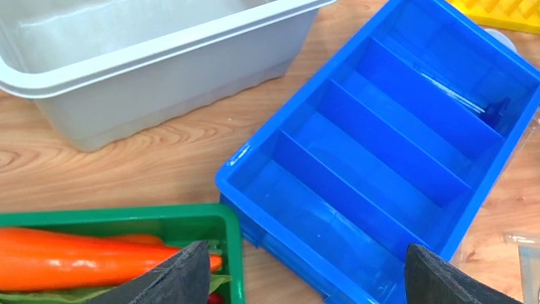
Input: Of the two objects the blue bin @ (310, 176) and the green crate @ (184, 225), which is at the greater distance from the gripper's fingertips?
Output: the blue bin
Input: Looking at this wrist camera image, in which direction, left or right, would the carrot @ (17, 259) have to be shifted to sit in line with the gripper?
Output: right
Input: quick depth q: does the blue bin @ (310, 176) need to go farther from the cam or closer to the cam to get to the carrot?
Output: closer
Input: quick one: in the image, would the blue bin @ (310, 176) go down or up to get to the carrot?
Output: down
